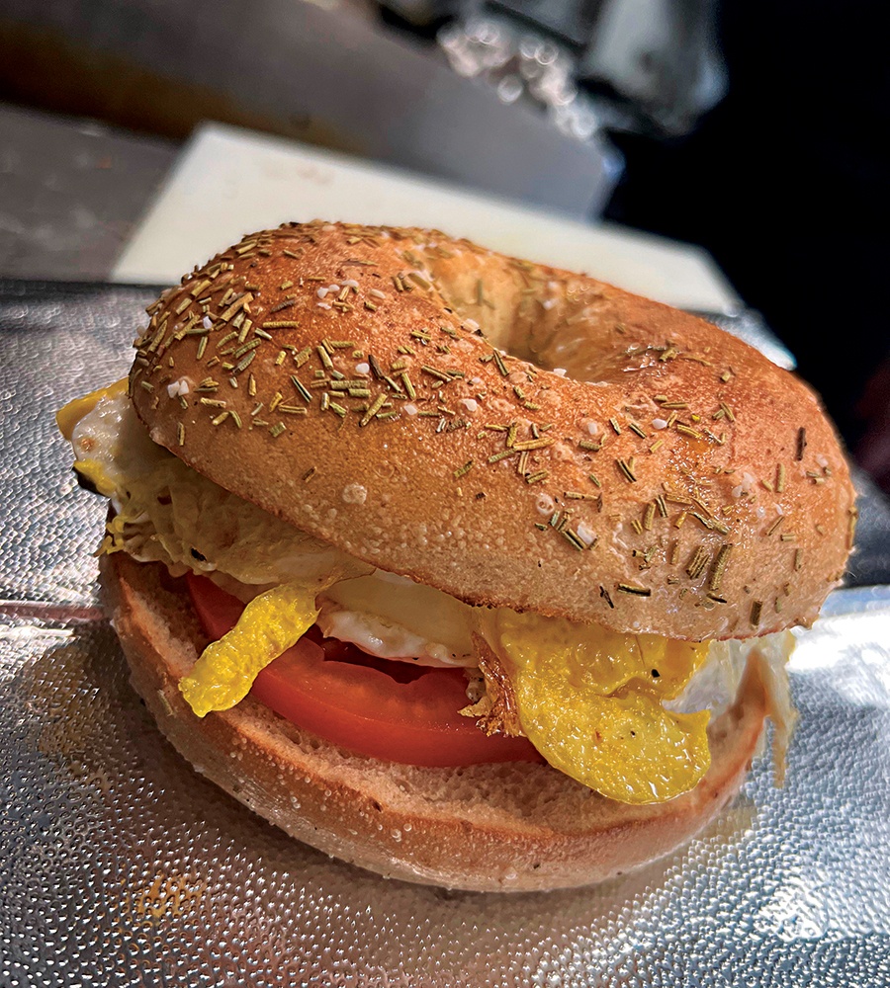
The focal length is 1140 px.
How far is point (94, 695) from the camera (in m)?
0.195
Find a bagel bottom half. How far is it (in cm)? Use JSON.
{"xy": [398, 794], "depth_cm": 17.2}
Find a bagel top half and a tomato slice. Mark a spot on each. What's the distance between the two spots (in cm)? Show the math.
Bagel top half: pixel (500, 430), depth ≈ 16.1 cm
Tomato slice: pixel (366, 696), depth ≈ 17.0 cm
Gap across the image ≈ 4.4 cm
Depth gap = 17.0 - 16.1 = 0.9 cm
Distance = √(gap across the image² + depth gap²) = √(4.4² + 0.9²) = 4.5 cm
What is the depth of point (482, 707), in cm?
16.7
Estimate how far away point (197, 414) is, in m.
0.163
